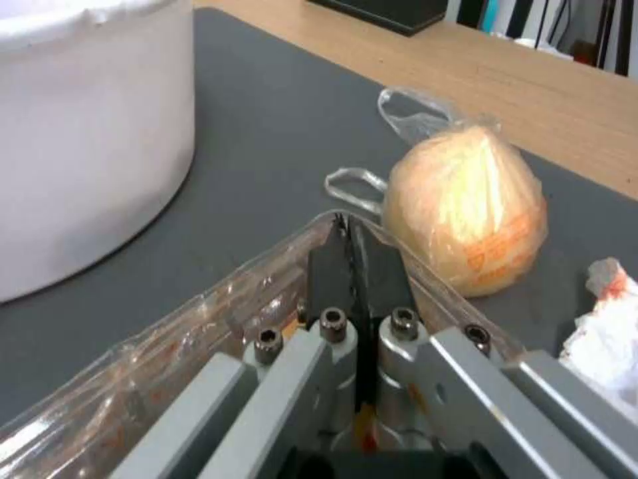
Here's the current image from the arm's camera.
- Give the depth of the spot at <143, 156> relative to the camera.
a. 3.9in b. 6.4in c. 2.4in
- b
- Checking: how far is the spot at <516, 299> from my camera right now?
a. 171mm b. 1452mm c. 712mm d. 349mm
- a
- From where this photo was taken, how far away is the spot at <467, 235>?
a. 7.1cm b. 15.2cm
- b
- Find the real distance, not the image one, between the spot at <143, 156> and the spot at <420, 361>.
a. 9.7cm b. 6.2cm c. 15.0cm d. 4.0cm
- c
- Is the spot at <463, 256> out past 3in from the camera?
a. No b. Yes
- b
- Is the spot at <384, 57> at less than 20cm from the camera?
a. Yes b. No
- b
